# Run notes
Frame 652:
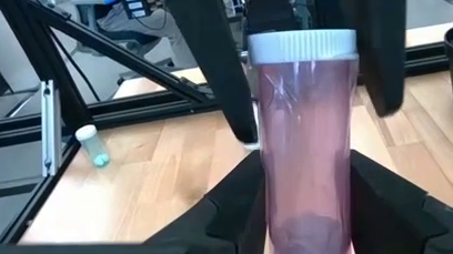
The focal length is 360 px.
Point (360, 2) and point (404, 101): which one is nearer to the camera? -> point (360, 2)
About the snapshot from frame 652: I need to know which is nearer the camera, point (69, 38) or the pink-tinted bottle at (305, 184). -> the pink-tinted bottle at (305, 184)
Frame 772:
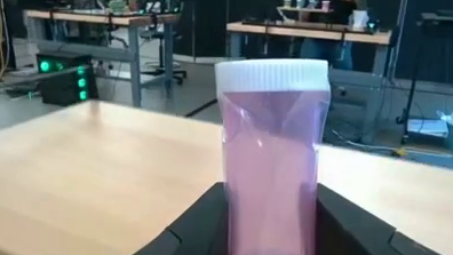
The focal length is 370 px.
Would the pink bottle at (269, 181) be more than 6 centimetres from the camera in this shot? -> yes
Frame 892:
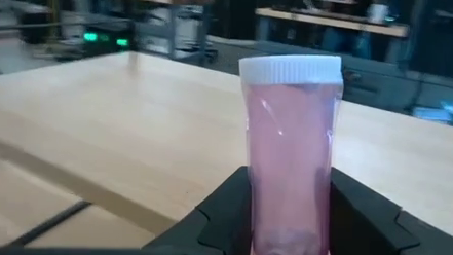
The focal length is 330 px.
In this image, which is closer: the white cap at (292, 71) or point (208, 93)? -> the white cap at (292, 71)
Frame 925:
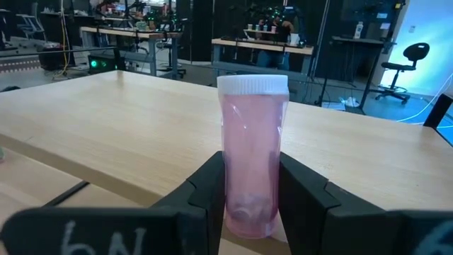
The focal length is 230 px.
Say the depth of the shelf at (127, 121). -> about 18.4 centimetres
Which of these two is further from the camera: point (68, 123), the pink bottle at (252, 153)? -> point (68, 123)
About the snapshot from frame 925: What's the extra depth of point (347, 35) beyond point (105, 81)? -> about 248.6 centimetres
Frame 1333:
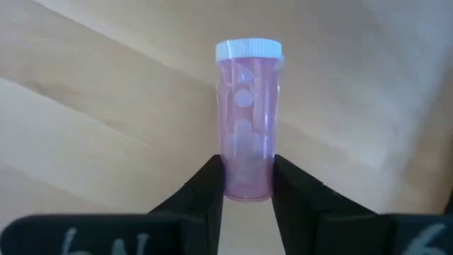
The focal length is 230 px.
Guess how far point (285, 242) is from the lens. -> about 8.4 centimetres
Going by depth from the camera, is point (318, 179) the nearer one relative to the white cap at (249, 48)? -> no
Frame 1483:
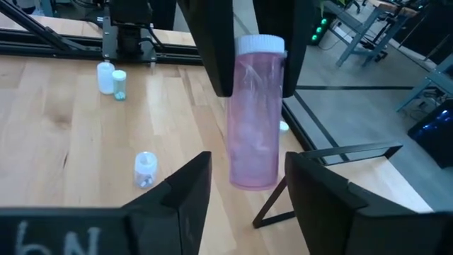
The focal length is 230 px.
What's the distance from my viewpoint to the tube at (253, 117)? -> about 9.2 centimetres
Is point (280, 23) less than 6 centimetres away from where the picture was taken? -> no
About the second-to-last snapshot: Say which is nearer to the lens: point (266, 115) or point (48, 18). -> point (266, 115)
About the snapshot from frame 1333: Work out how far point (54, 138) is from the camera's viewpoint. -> about 13.2 centimetres
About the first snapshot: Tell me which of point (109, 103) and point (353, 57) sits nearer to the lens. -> point (353, 57)
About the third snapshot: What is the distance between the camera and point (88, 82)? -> about 26.6 centimetres
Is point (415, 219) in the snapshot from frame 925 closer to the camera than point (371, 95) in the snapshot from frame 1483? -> yes
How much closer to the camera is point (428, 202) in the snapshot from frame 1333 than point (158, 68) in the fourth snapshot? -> 387.6 centimetres
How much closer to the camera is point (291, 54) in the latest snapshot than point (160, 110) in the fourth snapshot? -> 11.4 centimetres
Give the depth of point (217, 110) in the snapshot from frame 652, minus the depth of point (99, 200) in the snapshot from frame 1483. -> 28.8 centimetres
